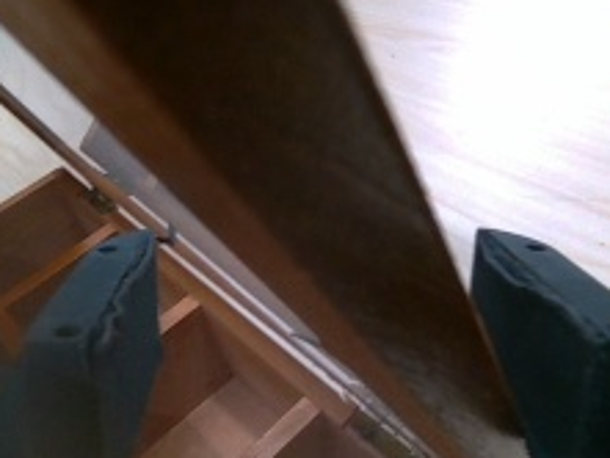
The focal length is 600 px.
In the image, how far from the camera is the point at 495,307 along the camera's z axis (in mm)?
92

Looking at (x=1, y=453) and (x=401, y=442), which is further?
(x=401, y=442)

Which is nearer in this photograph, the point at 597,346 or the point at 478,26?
the point at 597,346

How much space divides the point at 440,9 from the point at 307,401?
359 millimetres

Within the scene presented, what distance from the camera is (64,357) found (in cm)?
6.6

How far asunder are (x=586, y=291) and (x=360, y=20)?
42.0 centimetres

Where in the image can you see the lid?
(230, 84)

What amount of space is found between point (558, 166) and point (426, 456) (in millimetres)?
199

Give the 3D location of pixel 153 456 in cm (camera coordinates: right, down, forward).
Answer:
(-6.1, 9.1, 23.4)

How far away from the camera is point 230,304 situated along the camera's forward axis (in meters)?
0.21

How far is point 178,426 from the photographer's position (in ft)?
0.80

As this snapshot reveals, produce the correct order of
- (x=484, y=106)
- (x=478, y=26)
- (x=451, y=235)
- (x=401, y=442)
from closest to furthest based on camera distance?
(x=401, y=442)
(x=451, y=235)
(x=484, y=106)
(x=478, y=26)

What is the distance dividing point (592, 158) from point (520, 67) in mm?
94

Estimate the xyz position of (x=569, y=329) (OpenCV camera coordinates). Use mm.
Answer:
(32, 12, 74)

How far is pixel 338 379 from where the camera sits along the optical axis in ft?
0.61

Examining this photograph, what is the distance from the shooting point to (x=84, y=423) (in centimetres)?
6.7

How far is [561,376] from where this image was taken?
0.08 meters

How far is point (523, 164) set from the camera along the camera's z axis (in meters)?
0.32
